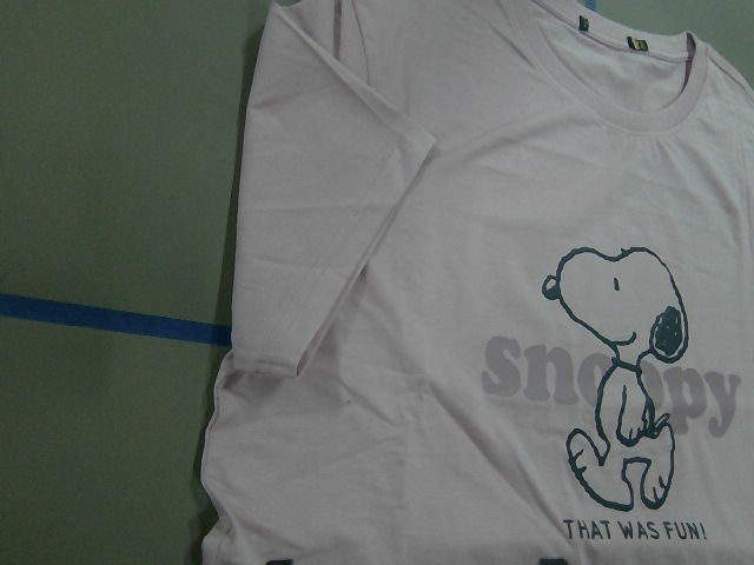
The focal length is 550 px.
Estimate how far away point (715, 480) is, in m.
0.365
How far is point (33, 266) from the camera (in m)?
0.249
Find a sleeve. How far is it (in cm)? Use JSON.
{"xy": [333, 158], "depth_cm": 31.2}
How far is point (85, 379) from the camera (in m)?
0.247
